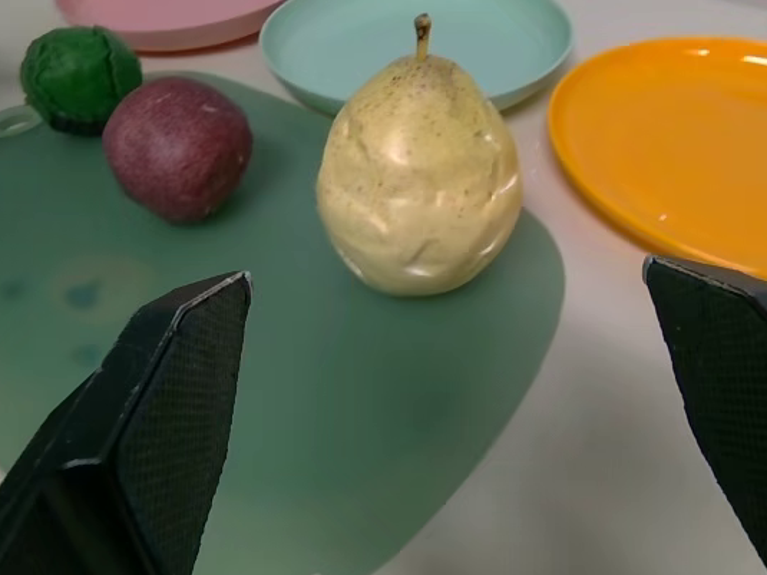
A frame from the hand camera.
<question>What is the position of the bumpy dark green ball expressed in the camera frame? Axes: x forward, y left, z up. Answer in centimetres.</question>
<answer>27.7, 15.5, 8.8</answer>
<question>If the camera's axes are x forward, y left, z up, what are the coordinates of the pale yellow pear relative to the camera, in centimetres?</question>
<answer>17.4, -0.8, 1.7</answer>
